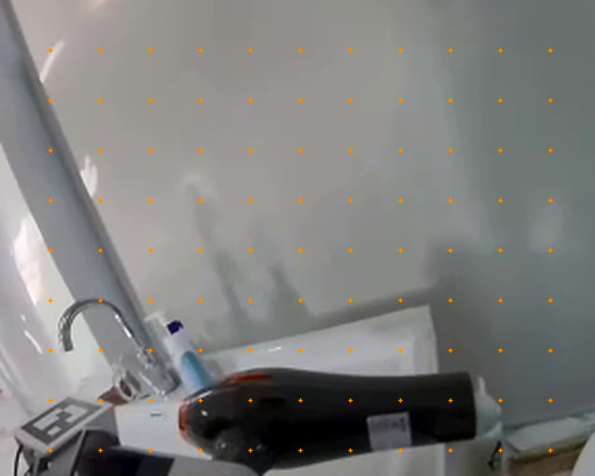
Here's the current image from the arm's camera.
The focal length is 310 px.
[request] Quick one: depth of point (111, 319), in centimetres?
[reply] ~80.4 centimeters.
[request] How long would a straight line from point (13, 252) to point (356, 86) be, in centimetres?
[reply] ~108.2 centimeters.
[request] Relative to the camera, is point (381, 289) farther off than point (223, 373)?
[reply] Yes.
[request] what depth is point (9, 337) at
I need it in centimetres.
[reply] ~99.0 centimeters.
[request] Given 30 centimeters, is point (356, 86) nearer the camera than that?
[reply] No.
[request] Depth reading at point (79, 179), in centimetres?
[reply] ~84.5 centimeters.
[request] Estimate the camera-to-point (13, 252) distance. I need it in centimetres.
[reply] ~80.2 centimeters.
